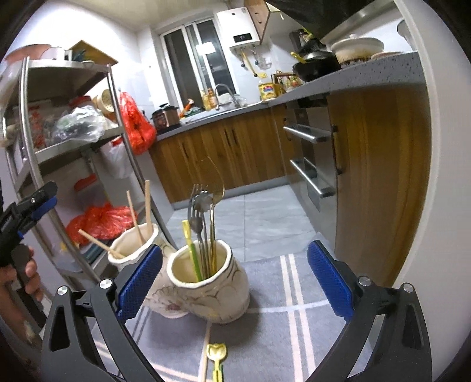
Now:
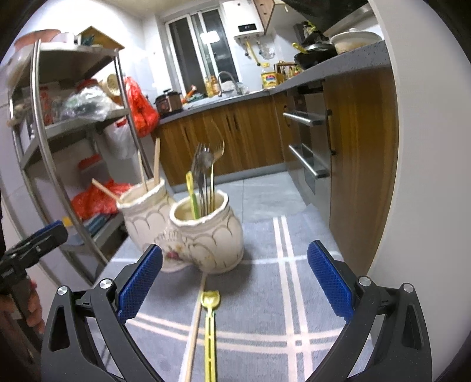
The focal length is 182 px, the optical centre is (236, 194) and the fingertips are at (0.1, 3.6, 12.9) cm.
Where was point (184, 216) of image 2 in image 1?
[183, 266]
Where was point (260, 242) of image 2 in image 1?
[267, 287]
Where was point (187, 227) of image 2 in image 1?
[187, 289]
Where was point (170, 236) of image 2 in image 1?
[168, 291]
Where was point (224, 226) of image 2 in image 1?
[228, 285]
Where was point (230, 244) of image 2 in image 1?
[234, 299]
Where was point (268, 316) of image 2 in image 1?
[277, 369]
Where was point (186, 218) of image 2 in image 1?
[186, 273]
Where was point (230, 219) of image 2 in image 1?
[234, 275]
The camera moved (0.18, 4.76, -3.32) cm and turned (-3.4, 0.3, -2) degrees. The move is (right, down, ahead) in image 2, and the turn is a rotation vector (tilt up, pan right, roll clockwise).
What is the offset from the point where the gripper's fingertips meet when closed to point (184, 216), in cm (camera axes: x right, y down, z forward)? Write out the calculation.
Match in image 1: (183, 266)
Lens distortion: too large to triangulate
Estimated depth ≈ 24.9 cm
Right of the camera ≈ -7.3 cm
Down from the camera ≈ 3.2 cm
From the fingertips = (right, down, depth) − fingertips = (-7.3, 3.2, 24.9) − (0.1, 3.6, 12.9) = (-7.4, -0.4, 12.0) cm
Between the fingers? no
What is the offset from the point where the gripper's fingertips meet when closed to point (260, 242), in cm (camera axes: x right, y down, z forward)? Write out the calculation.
Match in image 1: (267, 287)
Lens distortion: too large to triangulate
Estimated depth ≈ 28.0 cm
Right of the camera ≈ 3.8 cm
Down from the camera ≈ 7.6 cm
From the fingertips = (right, down, depth) − fingertips = (3.8, 7.6, 28.0) − (0.1, 3.6, 12.9) = (3.7, 4.0, 15.1) cm
Between the fingers? no
